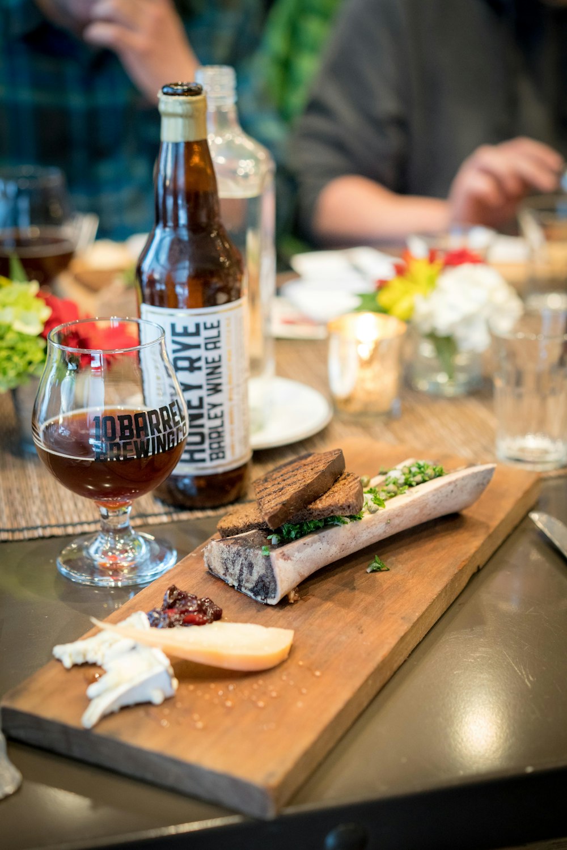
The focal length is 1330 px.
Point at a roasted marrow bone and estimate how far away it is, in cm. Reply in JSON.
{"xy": [337, 540], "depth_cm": 78.6}
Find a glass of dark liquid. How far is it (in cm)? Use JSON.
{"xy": [110, 438], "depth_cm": 78.2}
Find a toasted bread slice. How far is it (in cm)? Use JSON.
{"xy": [317, 508], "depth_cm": 76.6}
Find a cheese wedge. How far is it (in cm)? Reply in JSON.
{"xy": [215, 642], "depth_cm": 70.1}
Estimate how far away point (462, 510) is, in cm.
87.9
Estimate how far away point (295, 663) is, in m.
0.711
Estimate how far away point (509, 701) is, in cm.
71.4
